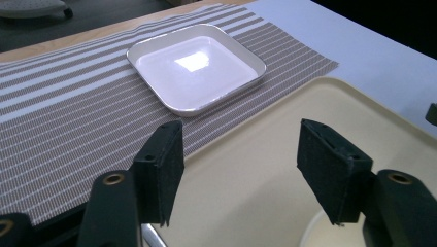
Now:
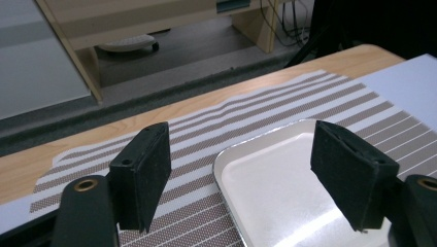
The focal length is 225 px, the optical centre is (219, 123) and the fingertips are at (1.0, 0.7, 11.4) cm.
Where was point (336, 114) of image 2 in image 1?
[225, 26]
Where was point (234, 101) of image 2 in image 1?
[146, 24]
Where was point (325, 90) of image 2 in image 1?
[218, 12]
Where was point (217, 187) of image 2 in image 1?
[135, 70]
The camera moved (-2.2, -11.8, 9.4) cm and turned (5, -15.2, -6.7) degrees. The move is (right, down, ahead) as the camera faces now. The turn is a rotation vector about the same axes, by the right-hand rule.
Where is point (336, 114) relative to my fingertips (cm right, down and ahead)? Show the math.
Same point in image 1: (225, 26)
Lens distortion: small
Corrected for the turn = (225, 26) rotated by (-5, 15.2, 6.7) degrees = (296, 49)
Shift in y = 49 - 114 = -65 px
Pixels from centre = 49 - 123 = -74 px
Depth = (focal length * move down - pixels from centre * move ahead) / shift = (225 * (-11.8) - (-74) * 9.4) / (-65) = (-2655 - (-695.6)) / (-65) = -1959.4 / (-65) = 30.1 cm
Right of the camera ≈ 15.8 cm
Down from the camera ≈ -1.2 cm
Offset = (right, down, depth) - fingertips = (15.8, -1.2, 30.1) - (1.0, 0.7, 11.4) = (14.8, -1.9, 18.7) cm
If I closed now, would that point be between the fingertips? no
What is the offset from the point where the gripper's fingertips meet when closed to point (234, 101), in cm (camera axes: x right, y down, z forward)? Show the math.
Same point in image 1: (146, 24)
Lens distortion: small
Corrected for the turn = (146, 24) rotated by (-5, 15.2, 6.7) degrees = (219, 46)
Shift in y = 46 - 101 = -55 px
Pixels from centre = 46 - 123 = -77 px
Depth = (focal length * move down - pixels from centre * move ahead) / shift = (225 * (-11.8) - (-77) * 9.4) / (-55) = (-2655 - (-723.8)) / (-55) = -1931.2 / (-55) = 35.1 cm
Right of the camera = (x - centre x) * depth / focal length = (234 - 219) * 35.1 / 225 = 2.3 cm
Down from the camera = (y - centre y) * depth / focal length = (101 - 123) * 35.1 / 225 = -3.4 cm
Offset = (right, down, depth) - fingertips = (2.3, -3.4, 35.1) - (1.0, 0.7, 11.4) = (1.3, -4.1, 23.7) cm
If I closed now, would that point be between the fingertips? no
